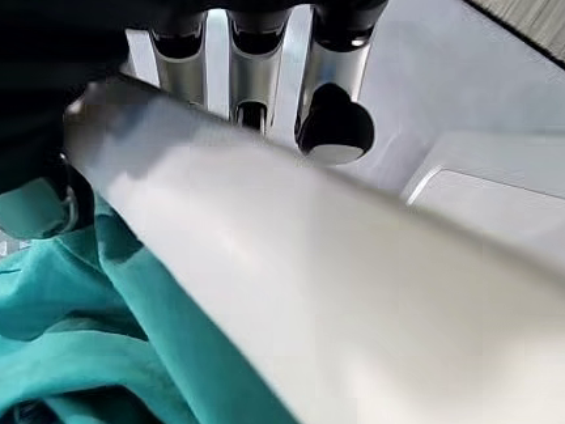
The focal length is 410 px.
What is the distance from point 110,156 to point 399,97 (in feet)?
1.270

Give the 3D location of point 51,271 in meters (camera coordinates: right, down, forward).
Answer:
(-0.062, 0.016, 0.102)

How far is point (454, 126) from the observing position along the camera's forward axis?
0.425 metres

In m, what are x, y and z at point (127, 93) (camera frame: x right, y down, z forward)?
(-0.028, -0.021, 0.071)

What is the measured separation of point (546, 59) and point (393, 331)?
45.4 centimetres

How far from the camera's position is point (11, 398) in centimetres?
7.8

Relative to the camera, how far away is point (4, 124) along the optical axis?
0.052 metres

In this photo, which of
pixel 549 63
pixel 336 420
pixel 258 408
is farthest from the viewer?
pixel 549 63

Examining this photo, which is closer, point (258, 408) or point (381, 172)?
point (258, 408)

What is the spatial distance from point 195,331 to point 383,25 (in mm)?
394

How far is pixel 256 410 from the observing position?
2.95 inches

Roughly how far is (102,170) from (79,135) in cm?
1.0

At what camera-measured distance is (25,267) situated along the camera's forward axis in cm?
10.5

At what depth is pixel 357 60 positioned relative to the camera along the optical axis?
12.0 cm

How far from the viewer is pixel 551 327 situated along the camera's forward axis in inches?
1.95

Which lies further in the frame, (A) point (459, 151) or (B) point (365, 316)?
(A) point (459, 151)

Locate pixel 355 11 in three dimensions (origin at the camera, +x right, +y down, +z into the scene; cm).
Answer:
(1.4, -4.1, 9.1)

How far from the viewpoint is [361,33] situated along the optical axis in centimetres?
10.9

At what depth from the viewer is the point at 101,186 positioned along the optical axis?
7.1 centimetres

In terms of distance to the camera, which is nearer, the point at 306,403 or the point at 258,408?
the point at 306,403

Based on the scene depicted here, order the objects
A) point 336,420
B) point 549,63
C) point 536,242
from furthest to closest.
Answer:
1. point 549,63
2. point 536,242
3. point 336,420

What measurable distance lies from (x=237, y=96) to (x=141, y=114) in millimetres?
80
